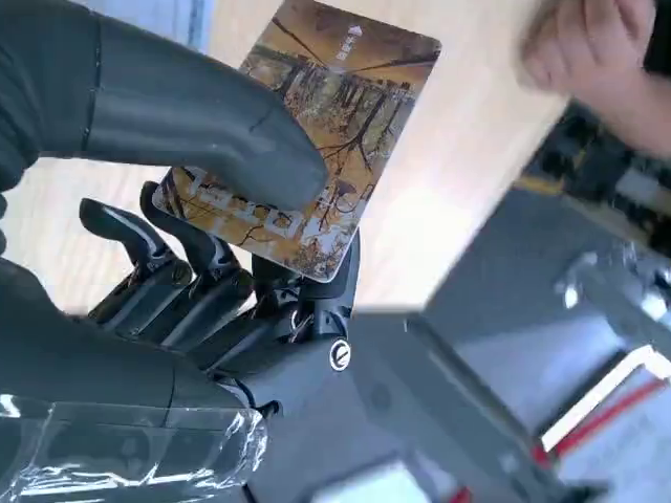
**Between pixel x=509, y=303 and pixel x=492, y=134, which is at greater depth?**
Pixel x=509, y=303.

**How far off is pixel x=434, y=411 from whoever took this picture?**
Around 1.25 meters.

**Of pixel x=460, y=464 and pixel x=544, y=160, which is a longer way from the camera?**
Pixel x=544, y=160.

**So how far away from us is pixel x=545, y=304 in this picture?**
Around 3.43 meters.

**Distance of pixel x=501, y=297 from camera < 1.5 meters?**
No.

